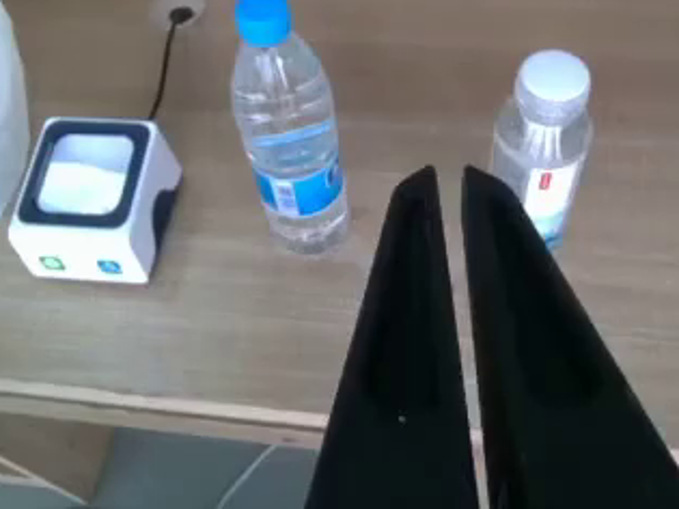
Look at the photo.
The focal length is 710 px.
Find the distance between the white barcode scanner seen at (93, 201) and the spot at pixel (11, 490). Use inches.
~34.3 inches.
Which of the two, the spot at pixel (11, 490) or the spot at pixel (214, 251), is further from the camera?
The spot at pixel (11, 490).
Depth-wise, the spot at pixel (636, 20) or the spot at pixel (324, 300): which comes first?
The spot at pixel (324, 300).
the spot at pixel (93, 335) further than 10 inches from cam
Yes.
How far off is the white barcode scanner seen at (93, 201) from whoever took this picture? Use inches.
~21.5 inches.
